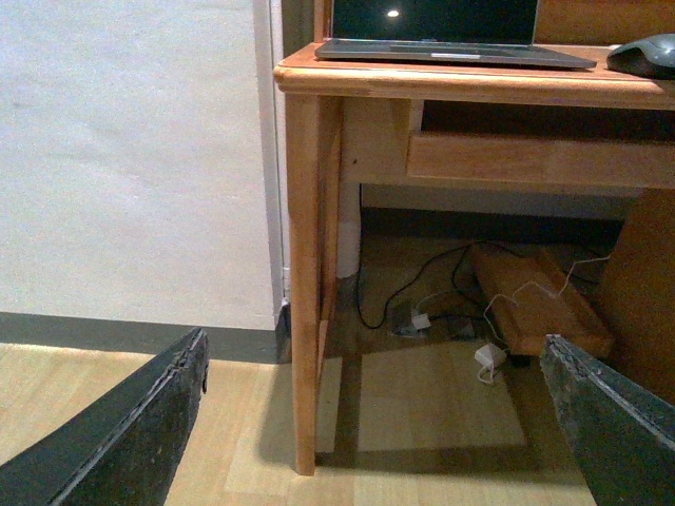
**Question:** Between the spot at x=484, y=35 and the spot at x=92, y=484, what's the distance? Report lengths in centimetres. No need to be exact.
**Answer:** 69 cm.

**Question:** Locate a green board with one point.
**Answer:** No green board in view.

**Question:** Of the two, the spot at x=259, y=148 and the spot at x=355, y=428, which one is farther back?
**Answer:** The spot at x=355, y=428.

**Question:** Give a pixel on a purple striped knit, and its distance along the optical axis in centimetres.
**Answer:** No purple striped knit visible.

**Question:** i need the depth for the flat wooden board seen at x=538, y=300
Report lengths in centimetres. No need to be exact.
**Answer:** 112 cm.

